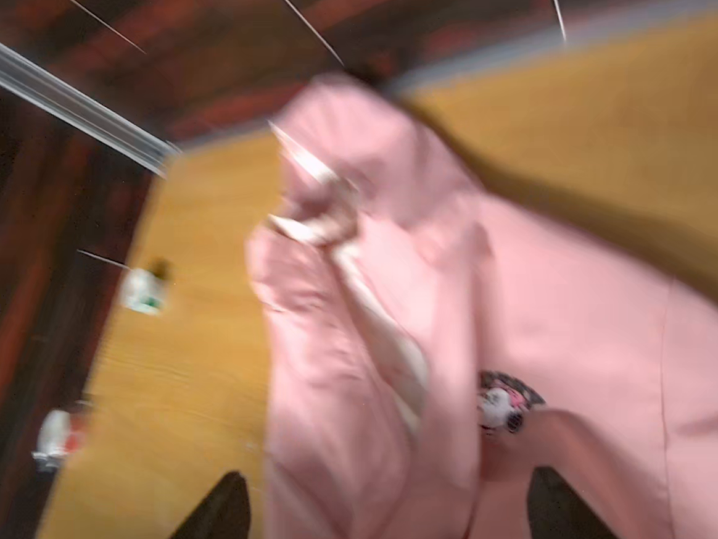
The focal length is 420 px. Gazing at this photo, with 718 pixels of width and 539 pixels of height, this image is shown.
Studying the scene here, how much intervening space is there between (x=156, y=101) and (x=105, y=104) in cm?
10.9

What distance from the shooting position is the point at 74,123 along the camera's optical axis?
26.94 inches

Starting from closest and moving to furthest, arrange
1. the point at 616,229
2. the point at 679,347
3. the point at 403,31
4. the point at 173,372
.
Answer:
the point at 679,347
the point at 616,229
the point at 403,31
the point at 173,372

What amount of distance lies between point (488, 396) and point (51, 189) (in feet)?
2.327

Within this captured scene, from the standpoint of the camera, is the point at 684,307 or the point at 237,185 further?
the point at 237,185

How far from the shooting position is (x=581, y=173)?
306 millimetres

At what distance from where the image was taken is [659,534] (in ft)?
0.659

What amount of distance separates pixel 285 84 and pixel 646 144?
1.339ft

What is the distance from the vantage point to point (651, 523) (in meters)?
0.205

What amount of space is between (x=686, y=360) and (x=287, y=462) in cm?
29.5

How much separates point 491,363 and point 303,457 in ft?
0.566

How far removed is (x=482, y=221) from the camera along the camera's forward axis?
30.2 cm

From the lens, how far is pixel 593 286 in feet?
0.794

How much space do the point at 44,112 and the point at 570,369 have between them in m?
0.788

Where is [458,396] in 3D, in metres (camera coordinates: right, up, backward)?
(0.065, -0.075, -0.265)

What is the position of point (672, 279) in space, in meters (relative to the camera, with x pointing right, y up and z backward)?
(0.172, -0.005, -0.217)

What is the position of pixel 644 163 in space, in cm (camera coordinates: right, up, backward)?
(20.4, 7.1, -28.2)

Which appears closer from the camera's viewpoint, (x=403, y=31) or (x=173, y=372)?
(x=403, y=31)

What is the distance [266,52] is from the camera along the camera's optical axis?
18.86 inches

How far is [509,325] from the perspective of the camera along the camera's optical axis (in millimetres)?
279

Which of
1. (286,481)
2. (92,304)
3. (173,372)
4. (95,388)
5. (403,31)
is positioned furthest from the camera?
(92,304)

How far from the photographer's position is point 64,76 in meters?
0.626

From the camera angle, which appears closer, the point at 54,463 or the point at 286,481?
the point at 286,481
